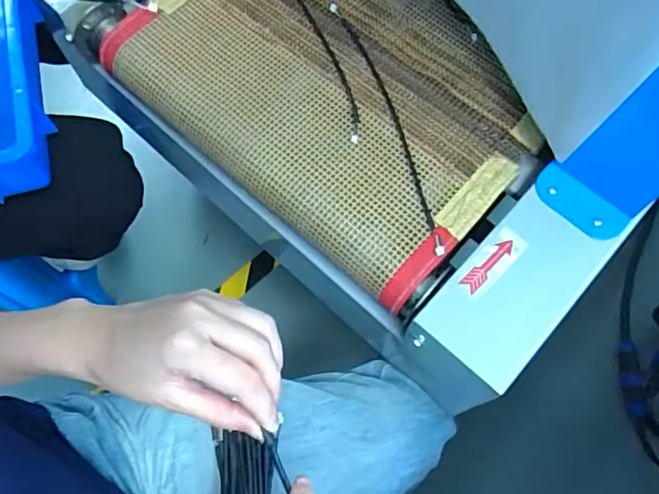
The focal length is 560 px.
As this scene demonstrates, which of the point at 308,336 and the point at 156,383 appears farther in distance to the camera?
the point at 308,336

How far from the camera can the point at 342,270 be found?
48.9cm

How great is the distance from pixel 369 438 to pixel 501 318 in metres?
0.177

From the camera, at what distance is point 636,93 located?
14.59 inches

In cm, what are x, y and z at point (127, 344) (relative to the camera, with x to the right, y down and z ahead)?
(-10.8, 5.2, 30.0)

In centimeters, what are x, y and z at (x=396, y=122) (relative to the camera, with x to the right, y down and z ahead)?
(6.2, -11.5, 50.8)

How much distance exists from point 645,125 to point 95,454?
0.491 metres

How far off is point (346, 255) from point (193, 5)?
301 mm

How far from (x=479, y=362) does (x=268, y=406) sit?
0.190 metres

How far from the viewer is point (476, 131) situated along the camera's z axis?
0.506 metres

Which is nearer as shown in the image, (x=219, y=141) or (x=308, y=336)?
(x=219, y=141)

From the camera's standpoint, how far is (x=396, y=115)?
51.3 centimetres

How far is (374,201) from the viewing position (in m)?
0.483

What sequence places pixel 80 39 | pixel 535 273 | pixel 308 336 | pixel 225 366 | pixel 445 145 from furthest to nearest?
pixel 308 336 → pixel 80 39 → pixel 445 145 → pixel 535 273 → pixel 225 366

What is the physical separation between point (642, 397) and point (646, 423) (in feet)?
0.140

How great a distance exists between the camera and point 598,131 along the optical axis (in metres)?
0.418

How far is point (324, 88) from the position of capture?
1.716 ft

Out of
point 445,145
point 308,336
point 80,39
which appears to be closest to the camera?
point 445,145

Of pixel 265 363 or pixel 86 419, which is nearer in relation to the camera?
pixel 265 363

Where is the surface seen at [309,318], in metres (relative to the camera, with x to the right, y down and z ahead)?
(-0.038, 0.137, 1.061)

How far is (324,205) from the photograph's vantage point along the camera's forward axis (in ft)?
1.607

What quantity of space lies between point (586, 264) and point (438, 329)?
13.6 cm

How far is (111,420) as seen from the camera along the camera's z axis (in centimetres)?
47.5
